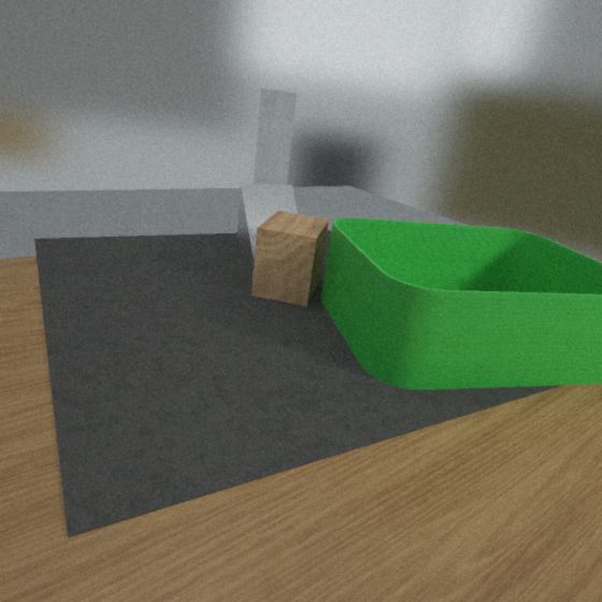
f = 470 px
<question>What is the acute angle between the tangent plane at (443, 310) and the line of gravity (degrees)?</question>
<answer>0</answer>
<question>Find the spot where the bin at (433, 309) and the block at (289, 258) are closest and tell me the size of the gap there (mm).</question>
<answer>9</answer>
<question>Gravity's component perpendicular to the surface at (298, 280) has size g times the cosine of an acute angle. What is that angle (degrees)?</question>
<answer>90</answer>
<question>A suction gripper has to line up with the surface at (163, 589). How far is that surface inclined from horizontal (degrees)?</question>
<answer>0</answer>
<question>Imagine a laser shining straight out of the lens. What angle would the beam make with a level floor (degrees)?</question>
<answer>24</answer>
